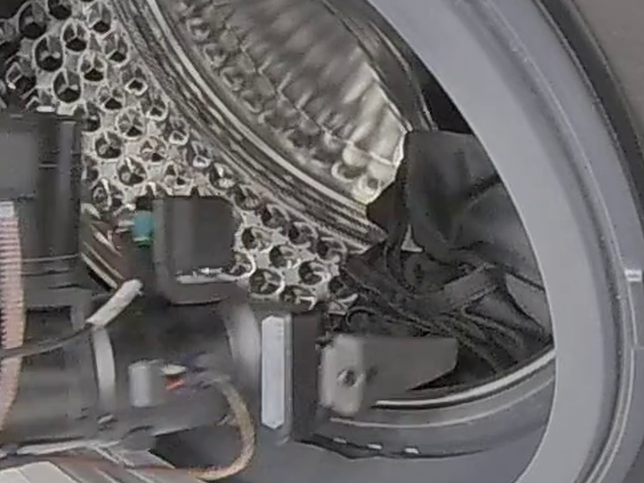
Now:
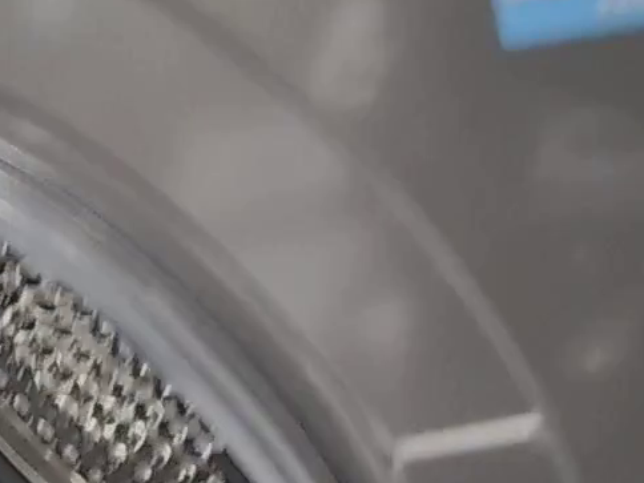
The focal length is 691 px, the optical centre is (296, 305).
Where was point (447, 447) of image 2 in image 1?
out of view
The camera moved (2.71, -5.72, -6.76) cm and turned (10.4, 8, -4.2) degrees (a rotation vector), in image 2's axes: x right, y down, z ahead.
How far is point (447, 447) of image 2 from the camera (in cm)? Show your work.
Match in image 1: out of view, so can't triangulate
Depth by eye ≈ 15.6 cm
